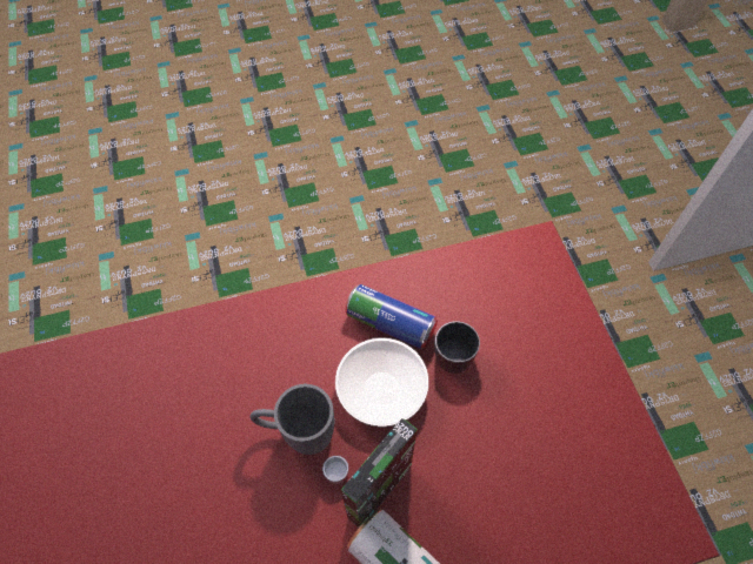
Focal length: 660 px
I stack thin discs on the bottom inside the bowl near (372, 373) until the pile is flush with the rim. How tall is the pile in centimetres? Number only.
3.2
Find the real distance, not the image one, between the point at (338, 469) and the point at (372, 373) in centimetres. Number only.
15.0
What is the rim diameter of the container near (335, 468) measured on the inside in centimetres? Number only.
3.0
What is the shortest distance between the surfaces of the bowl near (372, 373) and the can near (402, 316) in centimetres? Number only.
0.9
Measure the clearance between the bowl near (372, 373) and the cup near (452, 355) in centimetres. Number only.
2.3
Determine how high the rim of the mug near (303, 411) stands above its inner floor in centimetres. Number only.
8.4
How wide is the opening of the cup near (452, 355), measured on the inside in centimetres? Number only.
6.1
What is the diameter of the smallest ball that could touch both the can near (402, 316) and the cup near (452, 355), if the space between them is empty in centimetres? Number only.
1.0
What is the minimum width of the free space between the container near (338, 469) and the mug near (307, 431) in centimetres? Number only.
1.6
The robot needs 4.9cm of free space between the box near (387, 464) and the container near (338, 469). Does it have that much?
no
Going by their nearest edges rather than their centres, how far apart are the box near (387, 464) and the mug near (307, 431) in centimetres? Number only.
8.0
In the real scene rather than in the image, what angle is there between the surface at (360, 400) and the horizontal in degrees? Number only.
31
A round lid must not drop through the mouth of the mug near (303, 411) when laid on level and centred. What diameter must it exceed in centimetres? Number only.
6.9
